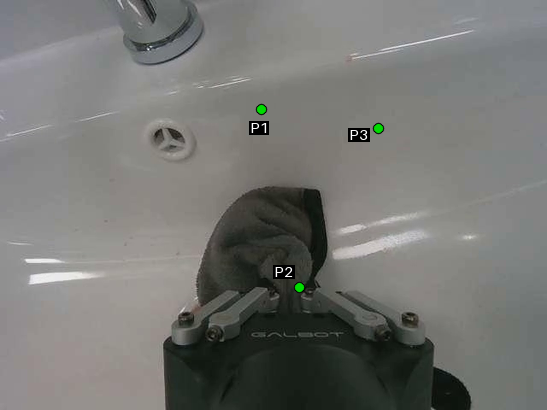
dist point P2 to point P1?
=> Roughly 95 millimetres.
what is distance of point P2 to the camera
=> Somewhere near 175 millimetres.
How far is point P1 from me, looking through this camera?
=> I'd estimate 173 millimetres.
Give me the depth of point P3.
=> It's about 173 millimetres away.
